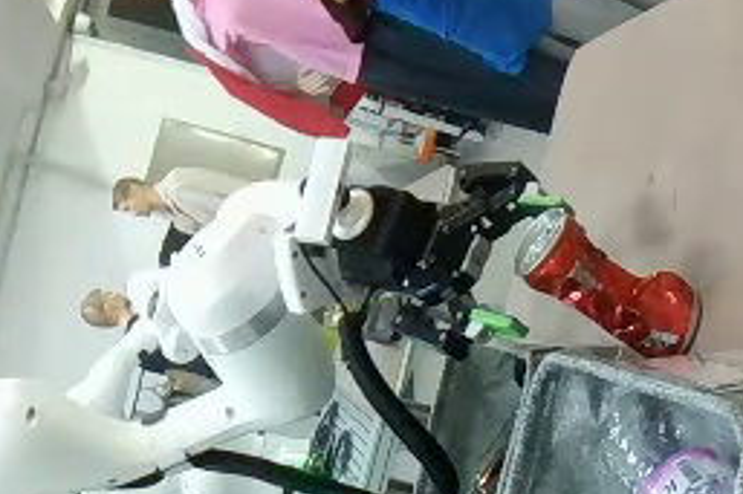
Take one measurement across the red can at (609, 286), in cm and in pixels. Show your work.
Physical size: about 12.8 cm
Endpoints: (527, 239), (695, 336)
Size in the image = sqrt((695 - 527)^2 + (336 - 239)^2) = 194 px
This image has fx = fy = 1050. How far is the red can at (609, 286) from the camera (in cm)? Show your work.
Distance from the camera = focal length * physical size / size in the image = 1050 * 12.8 / 194 = 69.3 cm
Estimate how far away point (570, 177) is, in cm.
102.3
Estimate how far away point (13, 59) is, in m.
4.904
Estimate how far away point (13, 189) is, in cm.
546.8
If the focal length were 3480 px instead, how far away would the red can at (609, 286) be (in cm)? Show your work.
Distance from the camera = focal length * physical size / size in the image = 3480 * 12.8 / 194 = 229.6 cm
